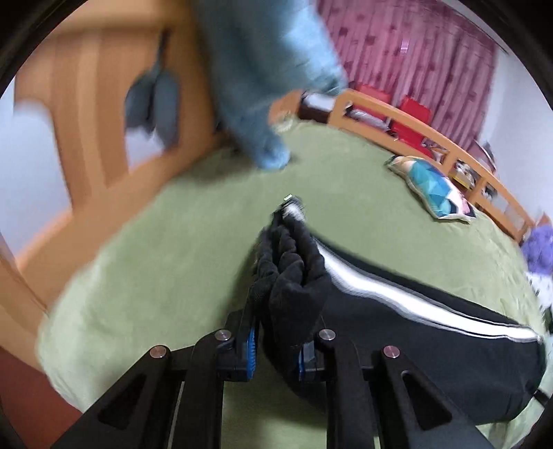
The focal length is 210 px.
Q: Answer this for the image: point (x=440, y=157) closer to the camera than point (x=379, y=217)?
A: No.
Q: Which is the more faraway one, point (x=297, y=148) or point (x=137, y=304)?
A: Point (x=297, y=148).
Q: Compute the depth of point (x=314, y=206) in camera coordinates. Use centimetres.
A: 40.9 centimeters.
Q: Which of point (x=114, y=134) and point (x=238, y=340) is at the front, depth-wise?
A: Point (x=238, y=340).
